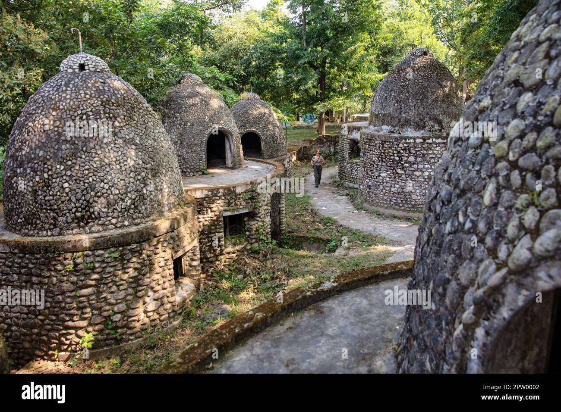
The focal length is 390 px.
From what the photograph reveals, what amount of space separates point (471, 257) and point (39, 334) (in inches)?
289

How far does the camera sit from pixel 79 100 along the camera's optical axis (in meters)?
7.23

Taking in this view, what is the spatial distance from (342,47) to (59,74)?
19737mm

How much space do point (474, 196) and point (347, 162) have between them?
61.0 ft

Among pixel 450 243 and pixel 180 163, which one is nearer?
pixel 450 243

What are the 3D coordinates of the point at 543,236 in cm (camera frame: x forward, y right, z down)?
(228, 152, 18)

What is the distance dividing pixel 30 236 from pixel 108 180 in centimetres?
166

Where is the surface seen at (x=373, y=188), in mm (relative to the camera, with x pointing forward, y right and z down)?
(16188, 3851, -720)

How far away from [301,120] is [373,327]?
4143cm

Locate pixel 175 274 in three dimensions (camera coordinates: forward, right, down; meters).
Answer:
(9.02, -2.40, 1.57)

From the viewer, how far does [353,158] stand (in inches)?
849

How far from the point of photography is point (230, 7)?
2811cm

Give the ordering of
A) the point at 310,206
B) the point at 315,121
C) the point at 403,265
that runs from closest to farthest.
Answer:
the point at 403,265 < the point at 310,206 < the point at 315,121

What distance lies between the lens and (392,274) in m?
6.48

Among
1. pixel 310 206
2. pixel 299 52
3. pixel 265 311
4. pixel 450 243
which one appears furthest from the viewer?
pixel 299 52

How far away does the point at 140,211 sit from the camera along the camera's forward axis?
24.5ft

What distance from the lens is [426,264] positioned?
3576 mm

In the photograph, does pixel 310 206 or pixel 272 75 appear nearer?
pixel 310 206

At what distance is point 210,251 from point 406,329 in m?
7.44

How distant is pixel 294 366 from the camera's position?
4.39 m

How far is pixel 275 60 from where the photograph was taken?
25.2 metres

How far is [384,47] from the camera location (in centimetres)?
3306

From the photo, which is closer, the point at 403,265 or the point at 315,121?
the point at 403,265
